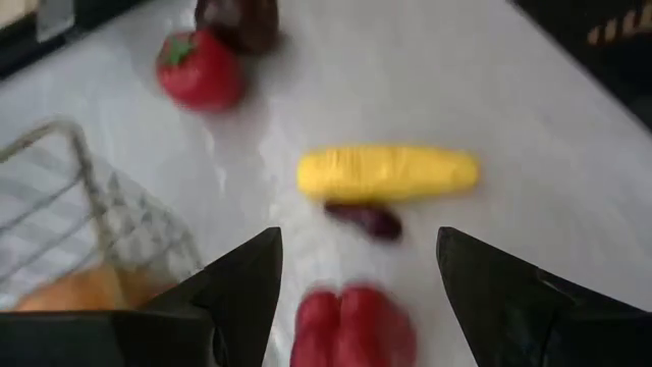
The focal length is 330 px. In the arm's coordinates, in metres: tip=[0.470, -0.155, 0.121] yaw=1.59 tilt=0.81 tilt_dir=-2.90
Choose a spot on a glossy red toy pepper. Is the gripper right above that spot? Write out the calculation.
Glossy red toy pepper: pixel (351, 328)
Going straight down, the gripper lands at: (387, 291)
Error right in the picture ~ -0.010 m
Error up in the picture ~ -0.025 m
Picture right, in the arm's axes = (cos(yaw), sin(yaw)) = (cos(1.59), sin(1.59)) = (-0.019, 1.000)
Picture up, in the arm's axes = (-sin(yaw), cos(yaw)) = (-1.000, -0.019)
Move = error right * picture right + error up * picture up = -0.010 * (-0.019, 1.000) + (-0.025) * (-1.000, -0.019) = (0.025, -0.010) m
Goal = tip + move = (0.470, -0.155) + (0.025, -0.010) = (0.495, -0.165) m
Distance to move = sqrt(0.025**2 + (-0.010)**2) = 0.027 m
Lined up (within 0.02 m)? 0.027 >= 0.02, so no
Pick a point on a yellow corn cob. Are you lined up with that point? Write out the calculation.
Yellow corn cob: pixel (387, 172)
Going straight down, the gripper lands at: (387, 291)
Error right in the picture ~ 0.008 m
Error up in the picture ~ 0.067 m
Picture right, in the arm's axes = (cos(yaw), sin(yaw)) = (cos(1.59), sin(1.59)) = (-0.019, 1.000)
Picture up, in the arm's axes = (-sin(yaw), cos(yaw)) = (-1.000, -0.019)
Move = error right * picture right + error up * picture up = 0.008 * (-0.019, 1.000) + 0.067 * (-1.000, -0.019) = (-0.067, 0.007) m
Goal = tip + move = (0.470, -0.155) + (-0.067, 0.007) = (0.403, -0.148) m
Distance to move = sqrt((-0.067)**2 + 0.007**2) = 0.067 m
Lined up (within 0.02 m)? 0.067 >= 0.02, so no
